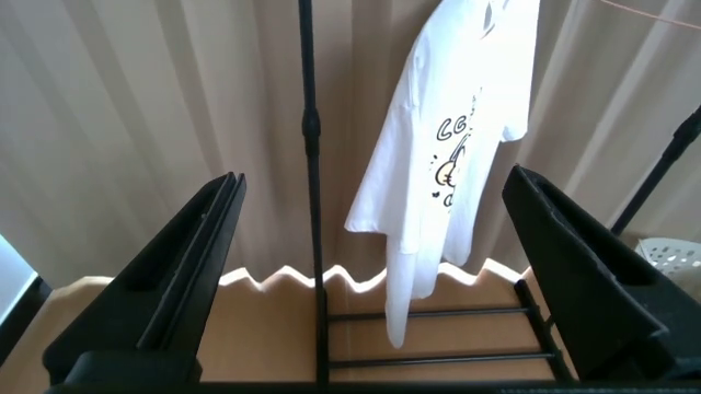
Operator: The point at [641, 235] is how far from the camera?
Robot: Approximately 1268 millimeters.
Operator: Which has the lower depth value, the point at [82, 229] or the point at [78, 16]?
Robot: The point at [78, 16].
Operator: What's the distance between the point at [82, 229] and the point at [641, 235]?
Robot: Approximately 1948 millimeters.
